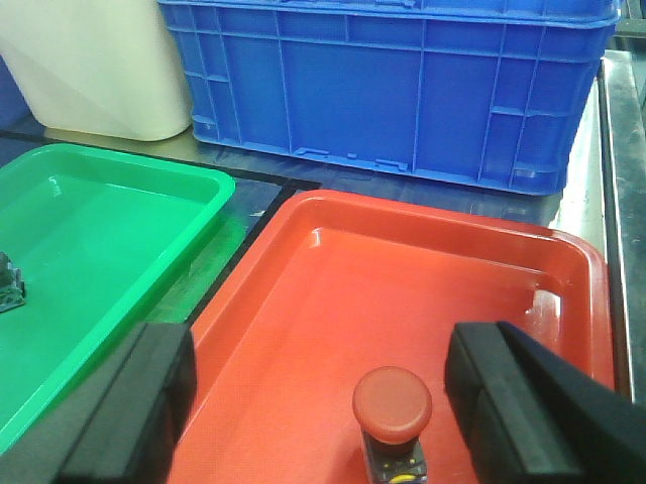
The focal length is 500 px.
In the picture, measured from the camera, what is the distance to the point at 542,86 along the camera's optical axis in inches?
16.29

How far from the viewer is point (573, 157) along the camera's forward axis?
0.515 metres

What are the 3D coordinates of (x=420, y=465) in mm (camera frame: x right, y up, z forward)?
(48, -120, 252)

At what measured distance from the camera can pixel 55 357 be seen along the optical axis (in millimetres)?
366

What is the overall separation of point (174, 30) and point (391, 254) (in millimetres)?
322

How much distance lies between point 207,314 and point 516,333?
279 millimetres

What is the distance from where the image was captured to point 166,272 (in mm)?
392

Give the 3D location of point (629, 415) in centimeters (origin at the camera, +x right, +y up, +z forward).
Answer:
(4.5, -2.8, 7.4)

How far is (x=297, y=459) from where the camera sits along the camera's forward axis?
0.972 ft

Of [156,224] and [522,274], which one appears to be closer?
[522,274]

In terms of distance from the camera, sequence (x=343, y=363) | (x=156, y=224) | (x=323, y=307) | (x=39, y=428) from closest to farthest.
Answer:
(x=39, y=428) < (x=343, y=363) < (x=323, y=307) < (x=156, y=224)

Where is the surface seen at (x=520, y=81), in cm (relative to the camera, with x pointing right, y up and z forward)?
(16.2, 12.1, 41.7)

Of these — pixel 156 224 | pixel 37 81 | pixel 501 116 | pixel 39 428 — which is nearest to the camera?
pixel 39 428

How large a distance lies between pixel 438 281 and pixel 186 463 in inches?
8.77

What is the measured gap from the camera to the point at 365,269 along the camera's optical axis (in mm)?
413

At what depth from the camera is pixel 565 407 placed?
0.262ft

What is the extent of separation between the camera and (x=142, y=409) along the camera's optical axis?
81 millimetres

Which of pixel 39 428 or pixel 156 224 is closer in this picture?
pixel 39 428

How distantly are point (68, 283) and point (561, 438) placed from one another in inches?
16.91

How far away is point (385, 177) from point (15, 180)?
386 mm

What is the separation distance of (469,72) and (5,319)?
16.97 inches

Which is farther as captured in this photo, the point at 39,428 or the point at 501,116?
the point at 501,116

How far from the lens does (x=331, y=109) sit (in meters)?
0.504
